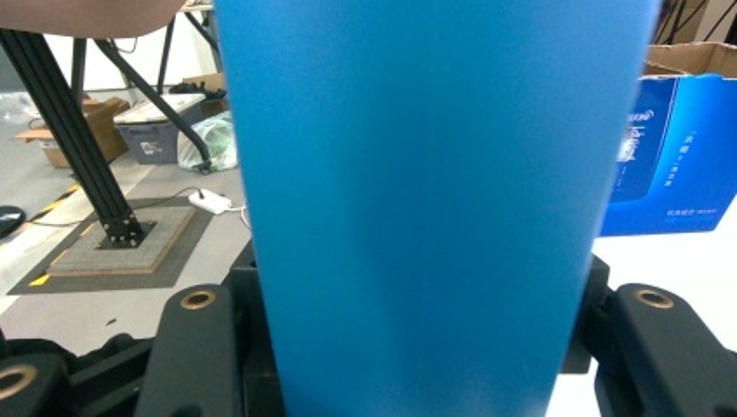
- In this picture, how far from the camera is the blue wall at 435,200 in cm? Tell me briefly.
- The depth is 5.3 centimetres.
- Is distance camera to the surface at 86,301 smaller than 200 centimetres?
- yes
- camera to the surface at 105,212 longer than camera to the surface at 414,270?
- yes
